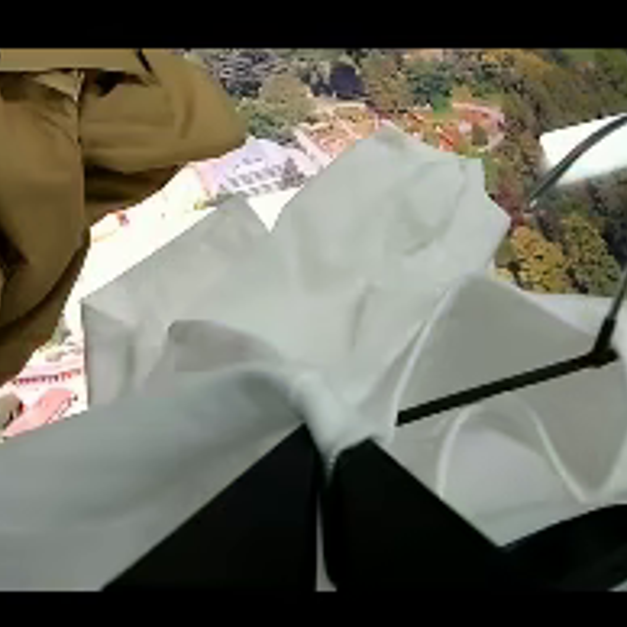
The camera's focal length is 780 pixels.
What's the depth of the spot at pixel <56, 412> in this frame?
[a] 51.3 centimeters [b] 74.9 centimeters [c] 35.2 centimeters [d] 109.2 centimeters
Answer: a
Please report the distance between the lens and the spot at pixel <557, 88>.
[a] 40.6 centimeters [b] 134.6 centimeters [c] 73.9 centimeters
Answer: c
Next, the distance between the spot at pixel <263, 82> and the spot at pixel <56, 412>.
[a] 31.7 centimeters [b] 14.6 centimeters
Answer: a
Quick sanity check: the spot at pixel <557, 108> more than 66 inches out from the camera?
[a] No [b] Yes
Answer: a
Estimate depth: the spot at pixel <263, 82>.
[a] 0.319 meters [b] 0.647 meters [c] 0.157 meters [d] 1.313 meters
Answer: b
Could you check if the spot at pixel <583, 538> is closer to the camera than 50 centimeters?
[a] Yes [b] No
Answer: b
